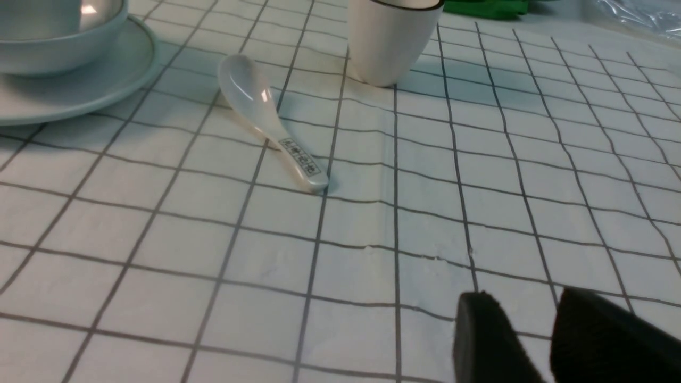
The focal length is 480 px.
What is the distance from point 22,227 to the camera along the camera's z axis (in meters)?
0.264

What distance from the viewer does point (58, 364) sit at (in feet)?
0.706

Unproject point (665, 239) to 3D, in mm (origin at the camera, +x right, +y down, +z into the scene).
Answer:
(230, 28, 354)

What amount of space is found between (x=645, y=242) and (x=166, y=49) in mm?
412

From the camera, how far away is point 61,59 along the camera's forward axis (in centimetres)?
31.8

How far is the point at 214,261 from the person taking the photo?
10.64 inches

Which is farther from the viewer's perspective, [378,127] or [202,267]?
[378,127]

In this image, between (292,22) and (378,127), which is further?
(292,22)

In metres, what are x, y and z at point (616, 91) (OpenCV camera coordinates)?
(0.284, -0.116, 0.518)

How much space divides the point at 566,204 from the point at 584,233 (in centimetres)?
3.0

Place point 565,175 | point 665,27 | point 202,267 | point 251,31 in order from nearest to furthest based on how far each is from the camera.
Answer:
1. point 202,267
2. point 565,175
3. point 251,31
4. point 665,27

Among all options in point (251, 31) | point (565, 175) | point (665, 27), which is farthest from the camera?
point (665, 27)

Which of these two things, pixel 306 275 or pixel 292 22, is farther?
pixel 292 22

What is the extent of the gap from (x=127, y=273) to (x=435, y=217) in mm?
191

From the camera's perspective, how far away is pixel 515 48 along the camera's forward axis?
55.5 centimetres

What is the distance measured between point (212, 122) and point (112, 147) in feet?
0.231

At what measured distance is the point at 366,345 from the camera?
0.815 feet

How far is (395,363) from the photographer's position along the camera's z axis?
24.4 centimetres

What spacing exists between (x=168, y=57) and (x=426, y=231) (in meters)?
0.267

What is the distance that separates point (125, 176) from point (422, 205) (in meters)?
0.194

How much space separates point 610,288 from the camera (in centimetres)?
30.8

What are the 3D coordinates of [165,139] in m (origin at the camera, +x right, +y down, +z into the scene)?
(-0.129, -0.042, 0.336)

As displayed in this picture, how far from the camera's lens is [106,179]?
30.0cm
